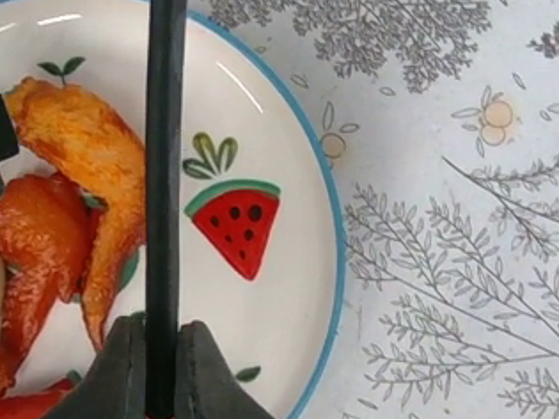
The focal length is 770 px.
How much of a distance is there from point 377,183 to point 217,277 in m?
0.070

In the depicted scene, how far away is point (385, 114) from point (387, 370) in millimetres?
96

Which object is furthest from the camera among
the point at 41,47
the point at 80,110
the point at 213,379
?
the point at 41,47

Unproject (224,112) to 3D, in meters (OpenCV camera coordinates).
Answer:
(-0.022, -0.036, 0.291)

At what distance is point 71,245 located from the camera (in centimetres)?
28.1

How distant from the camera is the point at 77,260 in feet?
0.928

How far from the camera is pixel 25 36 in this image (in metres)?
0.290

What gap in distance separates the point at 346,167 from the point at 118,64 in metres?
0.096

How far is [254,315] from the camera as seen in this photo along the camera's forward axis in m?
0.289

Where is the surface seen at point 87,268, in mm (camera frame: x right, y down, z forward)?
(-73, 23, 286)

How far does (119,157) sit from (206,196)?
0.039 m

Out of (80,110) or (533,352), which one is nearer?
(80,110)

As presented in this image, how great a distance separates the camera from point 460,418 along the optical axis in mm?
294

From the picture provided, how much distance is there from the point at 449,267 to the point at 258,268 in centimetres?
7.1

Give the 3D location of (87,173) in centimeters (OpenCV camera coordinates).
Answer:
(-7.0, -1.3, 27.3)

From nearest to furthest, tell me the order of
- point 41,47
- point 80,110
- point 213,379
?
point 213,379, point 80,110, point 41,47

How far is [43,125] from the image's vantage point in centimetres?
27.1

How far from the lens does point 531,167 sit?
297mm

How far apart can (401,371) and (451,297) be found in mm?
33

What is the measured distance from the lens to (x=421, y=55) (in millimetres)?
300

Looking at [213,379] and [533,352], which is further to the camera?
[533,352]

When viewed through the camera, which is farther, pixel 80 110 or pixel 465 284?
pixel 465 284

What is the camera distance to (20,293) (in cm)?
28.2
